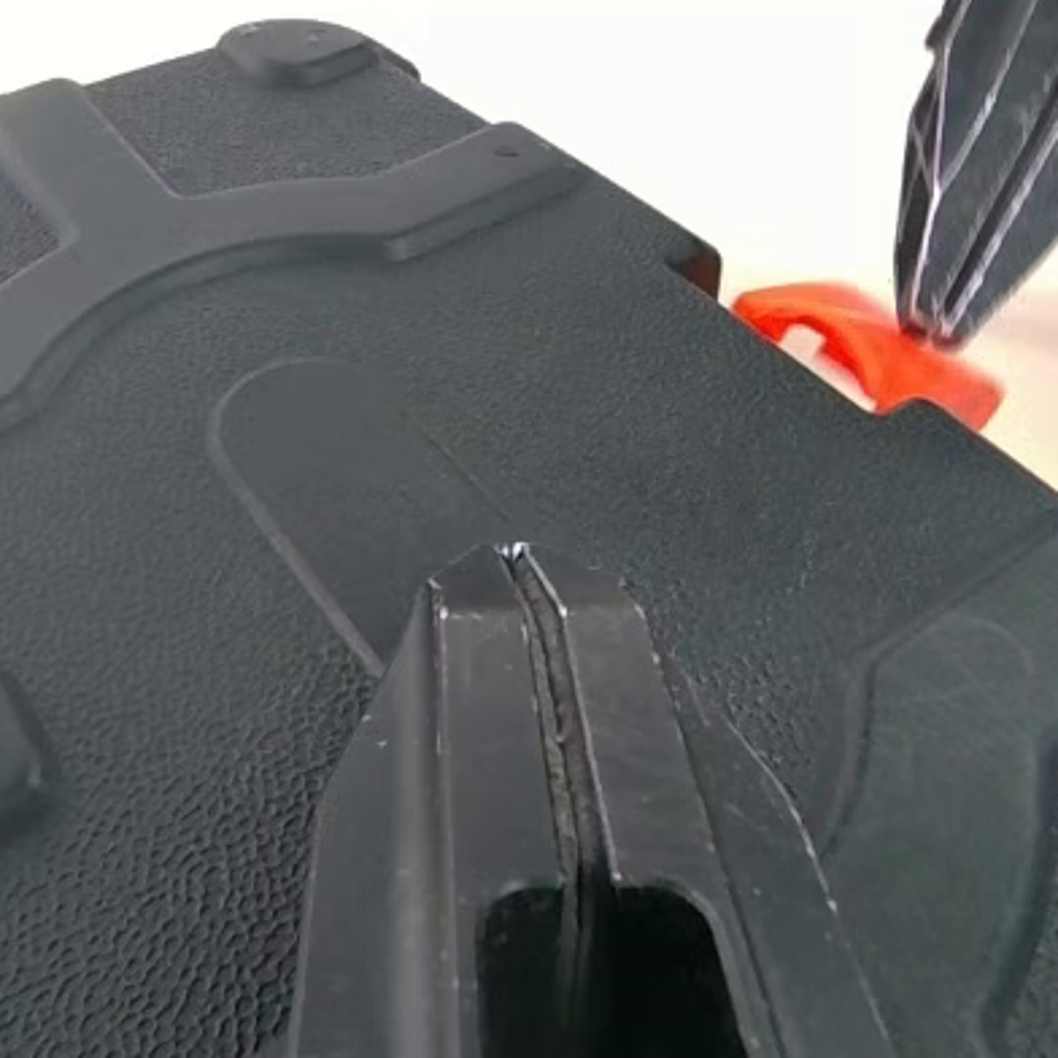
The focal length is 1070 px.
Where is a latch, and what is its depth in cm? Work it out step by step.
Position in the image: (856, 336)
Edges: (769, 286), (984, 426)
Span in pixels = sqrt((984 - 769)^2 + (426 - 286)^2) = 257 px
Actual span: about 3.6 cm
Depth = focal length * actual span / span in pixels = 1070 * 3.6 / 257 = 15.0 cm
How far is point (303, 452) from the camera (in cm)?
13.0
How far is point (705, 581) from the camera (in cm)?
11.6
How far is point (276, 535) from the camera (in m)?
0.122
